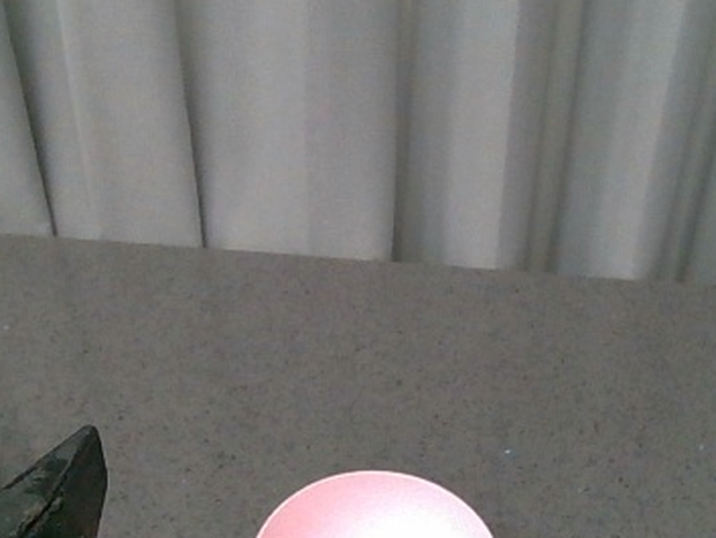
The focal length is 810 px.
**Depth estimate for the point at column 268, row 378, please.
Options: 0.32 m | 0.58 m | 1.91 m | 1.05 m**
0.58 m

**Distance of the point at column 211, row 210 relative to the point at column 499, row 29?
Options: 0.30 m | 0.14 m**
0.30 m

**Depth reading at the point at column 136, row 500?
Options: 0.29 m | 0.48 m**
0.48 m

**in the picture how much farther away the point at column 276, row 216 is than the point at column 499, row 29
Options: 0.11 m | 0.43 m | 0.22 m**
0.11 m

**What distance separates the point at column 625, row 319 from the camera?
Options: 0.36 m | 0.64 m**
0.64 m

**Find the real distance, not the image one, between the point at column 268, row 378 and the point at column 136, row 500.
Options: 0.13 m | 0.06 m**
0.13 m

